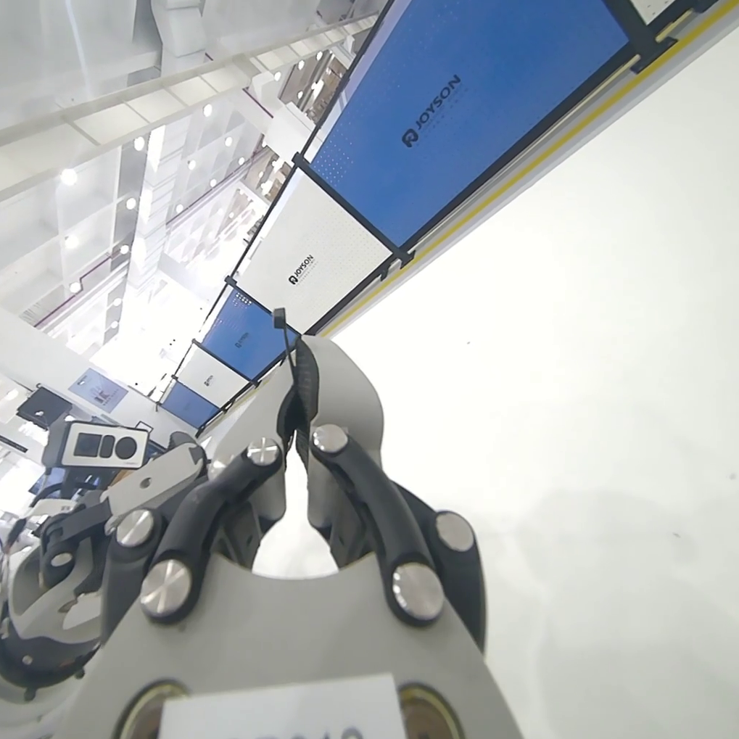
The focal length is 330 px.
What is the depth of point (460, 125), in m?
1.59
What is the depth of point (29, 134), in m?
3.02
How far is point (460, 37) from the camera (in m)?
1.39
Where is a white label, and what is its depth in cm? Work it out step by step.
Pixel: (331, 721)
Opposite edges: (162, 720), (401, 720)
Apparent size = 401 − 162 = 239 px
True size ≈ 3.4 cm
Depth = focal length × true size ÷ apparent size = 330 × 3.4 ÷ 239 = 4.7 cm
